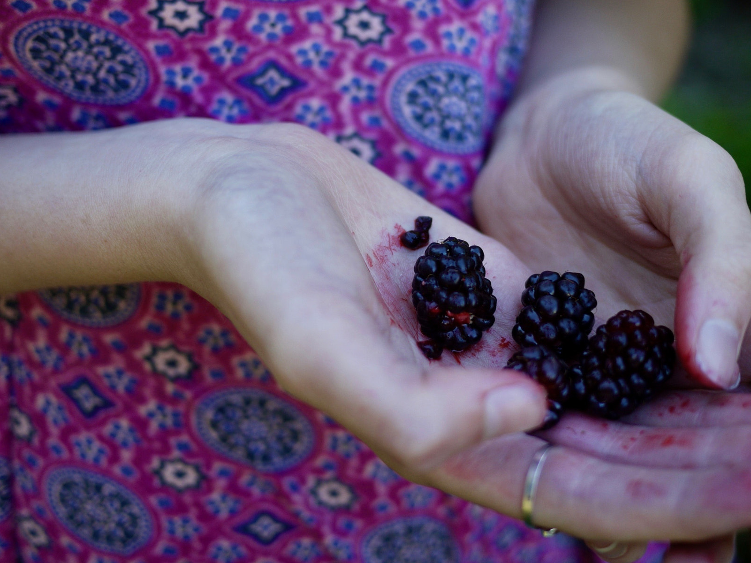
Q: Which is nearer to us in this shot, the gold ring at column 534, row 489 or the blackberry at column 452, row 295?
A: The gold ring is nearer the lens.
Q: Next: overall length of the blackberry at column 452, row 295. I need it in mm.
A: Roughly 27 millimeters at its longest.
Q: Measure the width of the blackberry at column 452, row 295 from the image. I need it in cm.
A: Probably around 1.9 centimeters.
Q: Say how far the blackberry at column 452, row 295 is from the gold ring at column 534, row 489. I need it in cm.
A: About 4.8 centimeters.
